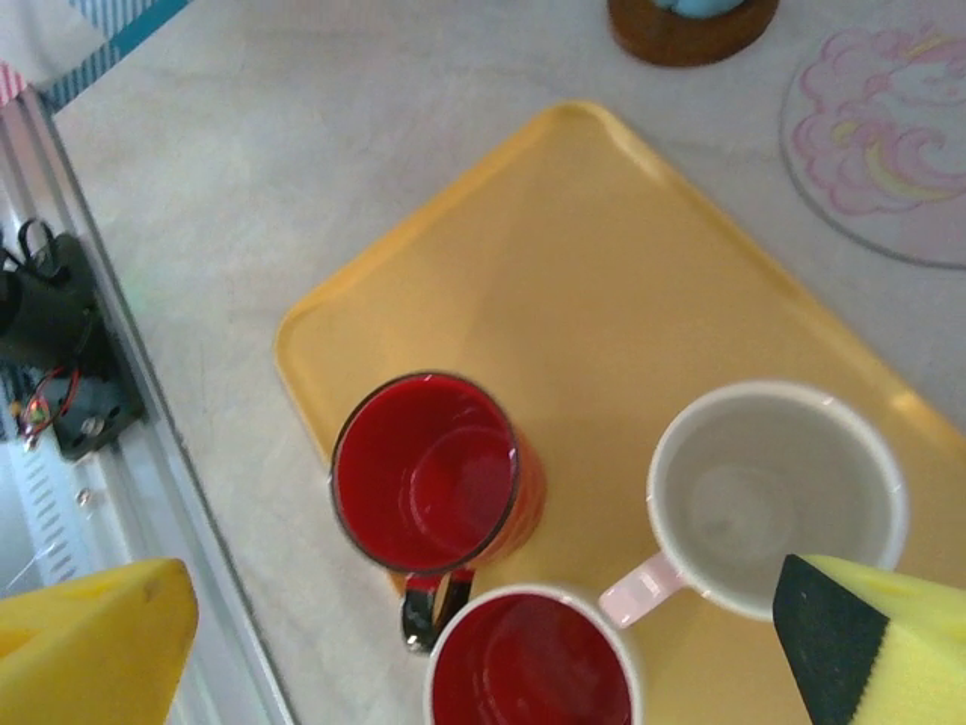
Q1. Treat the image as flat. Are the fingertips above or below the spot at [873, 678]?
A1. above

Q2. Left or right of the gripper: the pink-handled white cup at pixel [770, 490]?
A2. right

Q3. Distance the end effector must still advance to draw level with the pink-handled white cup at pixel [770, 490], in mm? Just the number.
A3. 164

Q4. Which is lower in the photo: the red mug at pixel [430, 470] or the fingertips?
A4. the fingertips

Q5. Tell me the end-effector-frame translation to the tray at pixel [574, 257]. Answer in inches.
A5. right by 2.2, down by 1.1 and forward by 11.2

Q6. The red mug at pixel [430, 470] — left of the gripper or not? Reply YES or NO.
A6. YES

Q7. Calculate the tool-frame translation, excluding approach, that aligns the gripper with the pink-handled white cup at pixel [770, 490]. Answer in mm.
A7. right by 141 and down by 109

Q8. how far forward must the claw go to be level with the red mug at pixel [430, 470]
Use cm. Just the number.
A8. 20.9

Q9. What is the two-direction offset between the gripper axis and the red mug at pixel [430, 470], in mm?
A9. left by 28 and down by 131

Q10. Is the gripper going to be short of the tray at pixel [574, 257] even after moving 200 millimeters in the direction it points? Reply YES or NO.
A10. YES

